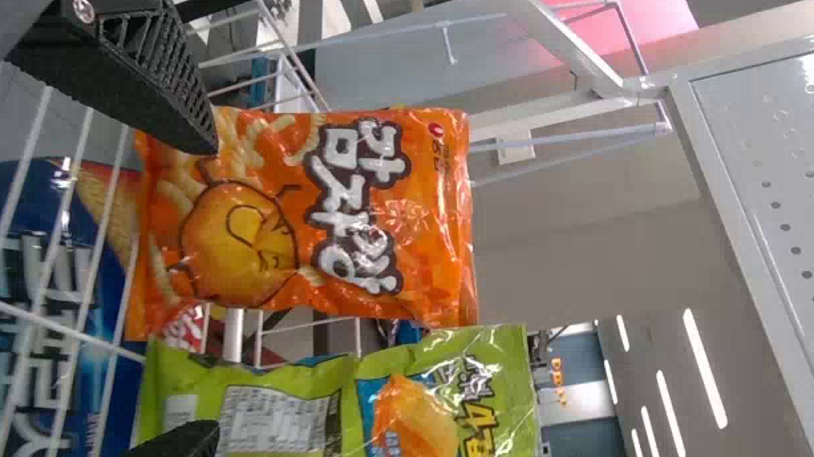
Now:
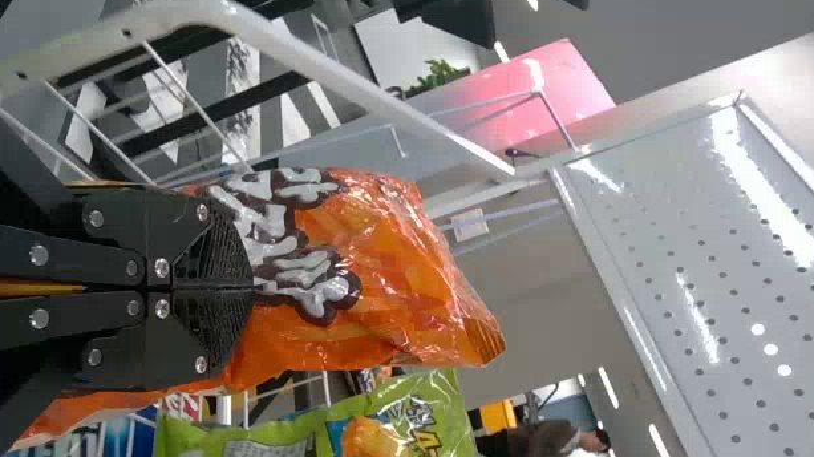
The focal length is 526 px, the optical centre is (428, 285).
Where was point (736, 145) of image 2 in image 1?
out of view
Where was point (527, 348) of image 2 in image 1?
[556, 285]
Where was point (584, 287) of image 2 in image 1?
[629, 229]
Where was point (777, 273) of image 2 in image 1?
out of view
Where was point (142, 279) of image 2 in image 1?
moved
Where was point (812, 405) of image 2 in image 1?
out of view
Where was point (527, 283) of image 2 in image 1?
[569, 217]
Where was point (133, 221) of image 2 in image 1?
out of view
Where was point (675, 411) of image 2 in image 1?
out of view
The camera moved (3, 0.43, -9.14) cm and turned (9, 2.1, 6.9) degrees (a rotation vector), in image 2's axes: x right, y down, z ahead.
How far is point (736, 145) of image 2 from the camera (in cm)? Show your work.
Match in image 1: out of view, so can't triangulate
Estimated depth ≈ 43.6 cm
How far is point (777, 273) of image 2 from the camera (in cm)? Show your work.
Match in image 1: out of view, so can't triangulate
Estimated depth ≈ 36.3 cm
